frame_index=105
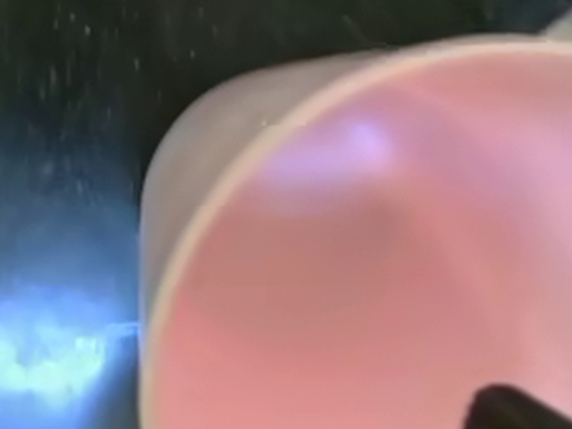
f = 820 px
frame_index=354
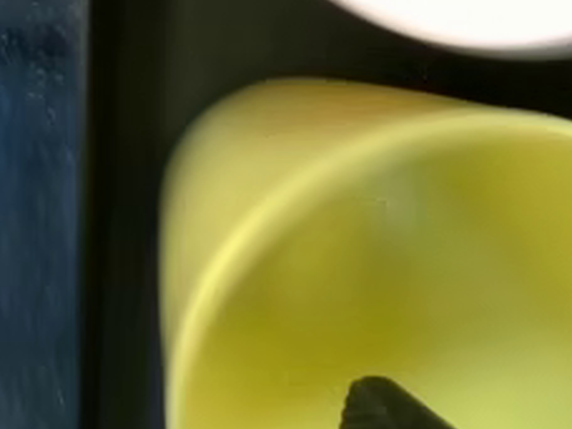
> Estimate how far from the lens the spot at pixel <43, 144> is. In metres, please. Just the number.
0.175
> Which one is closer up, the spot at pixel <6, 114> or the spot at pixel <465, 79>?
spot at pixel <6, 114>
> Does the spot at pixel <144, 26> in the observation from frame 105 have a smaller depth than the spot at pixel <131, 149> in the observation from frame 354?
yes
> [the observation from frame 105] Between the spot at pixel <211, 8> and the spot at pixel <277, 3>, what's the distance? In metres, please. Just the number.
0.013
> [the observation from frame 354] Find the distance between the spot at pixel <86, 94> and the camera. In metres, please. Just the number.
0.175
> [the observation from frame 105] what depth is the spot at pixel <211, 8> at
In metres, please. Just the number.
0.155
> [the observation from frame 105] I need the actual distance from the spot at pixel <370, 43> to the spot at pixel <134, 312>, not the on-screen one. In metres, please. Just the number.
0.072
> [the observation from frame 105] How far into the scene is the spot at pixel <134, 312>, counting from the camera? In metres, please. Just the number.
0.166
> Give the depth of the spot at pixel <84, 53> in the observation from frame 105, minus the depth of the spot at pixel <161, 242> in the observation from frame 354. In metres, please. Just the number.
-0.026
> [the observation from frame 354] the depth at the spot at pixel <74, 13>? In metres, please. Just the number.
0.168
